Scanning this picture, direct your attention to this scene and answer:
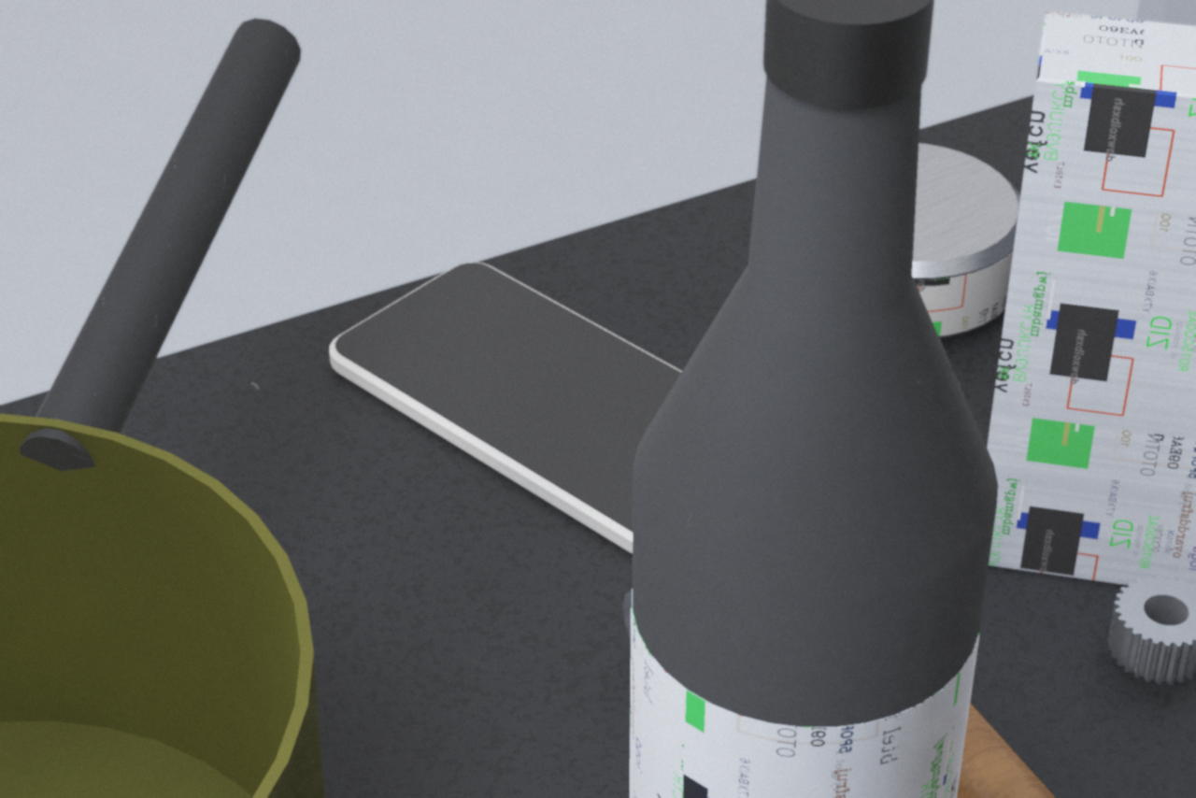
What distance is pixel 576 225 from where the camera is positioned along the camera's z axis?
7.099 ft

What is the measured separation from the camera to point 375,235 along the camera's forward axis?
7.062ft

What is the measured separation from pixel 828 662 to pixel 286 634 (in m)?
0.168

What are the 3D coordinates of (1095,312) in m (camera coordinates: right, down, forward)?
(0.143, -0.025, 0.666)

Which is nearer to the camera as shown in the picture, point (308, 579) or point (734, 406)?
point (734, 406)

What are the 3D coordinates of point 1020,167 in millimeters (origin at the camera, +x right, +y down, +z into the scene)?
(167, -91, 915)

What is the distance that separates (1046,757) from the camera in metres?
0.671

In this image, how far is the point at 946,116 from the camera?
7.588 feet

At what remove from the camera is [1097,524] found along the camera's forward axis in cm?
71.4

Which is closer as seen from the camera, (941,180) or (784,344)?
(784,344)

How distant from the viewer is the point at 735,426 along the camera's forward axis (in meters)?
0.452

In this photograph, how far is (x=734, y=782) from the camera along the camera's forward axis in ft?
1.614

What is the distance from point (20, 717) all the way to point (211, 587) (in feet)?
0.331

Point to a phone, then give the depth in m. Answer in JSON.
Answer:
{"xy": [516, 387], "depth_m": 0.793}

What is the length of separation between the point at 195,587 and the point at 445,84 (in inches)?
70.21

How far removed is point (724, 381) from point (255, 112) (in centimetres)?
28.5

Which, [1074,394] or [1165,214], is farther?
[1074,394]

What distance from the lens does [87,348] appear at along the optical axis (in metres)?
0.628
